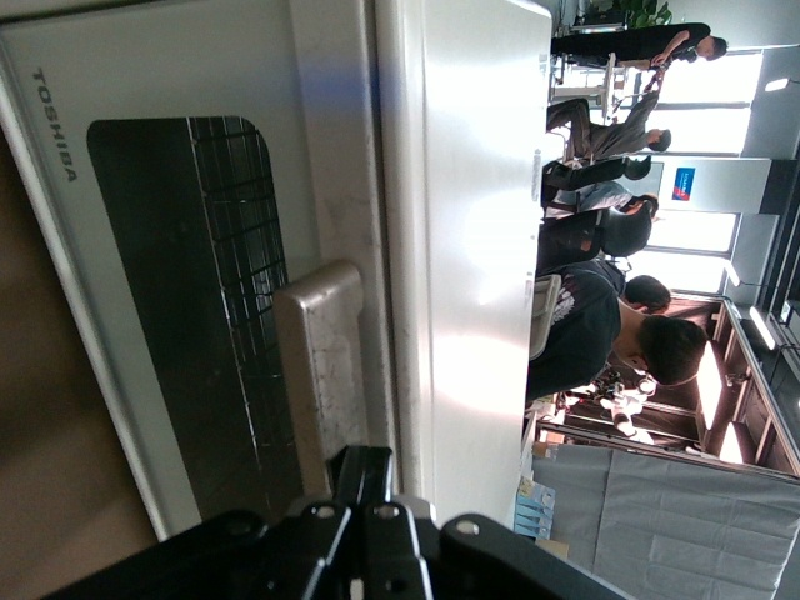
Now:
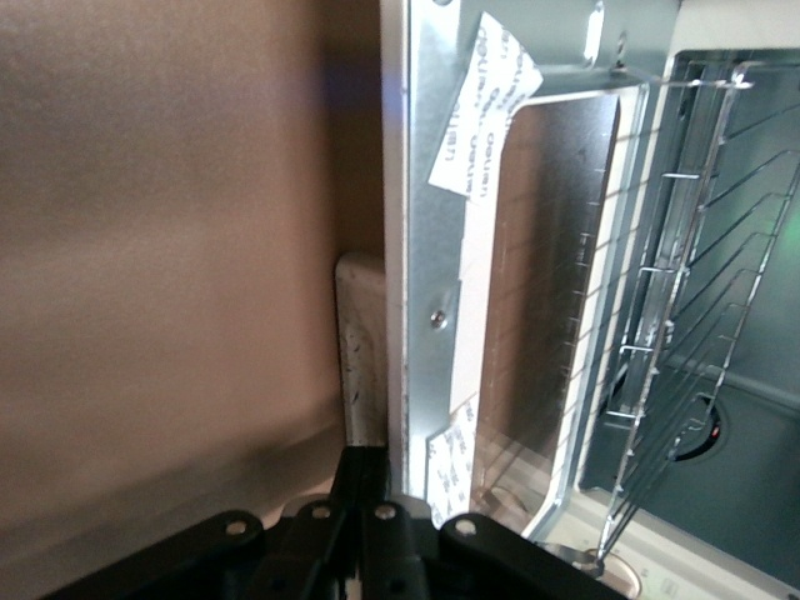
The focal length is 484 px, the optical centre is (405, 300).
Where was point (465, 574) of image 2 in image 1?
on the gripper
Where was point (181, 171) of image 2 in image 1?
out of view
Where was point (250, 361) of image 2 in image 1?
out of view
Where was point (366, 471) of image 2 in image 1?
on the gripper
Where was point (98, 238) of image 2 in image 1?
out of view
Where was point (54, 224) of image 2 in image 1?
out of view
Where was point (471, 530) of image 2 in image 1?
on the gripper
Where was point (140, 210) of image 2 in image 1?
out of view
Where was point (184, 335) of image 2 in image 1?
out of view
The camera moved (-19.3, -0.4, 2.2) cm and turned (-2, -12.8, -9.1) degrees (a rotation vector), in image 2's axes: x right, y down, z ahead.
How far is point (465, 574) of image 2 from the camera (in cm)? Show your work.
Same point in image 1: it moves with the camera, so can't triangulate
Depth by eye ≈ 9.9 cm
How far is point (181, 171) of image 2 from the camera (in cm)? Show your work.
Same point in image 1: out of view, so can't triangulate
Depth by eye ≈ 9.6 cm
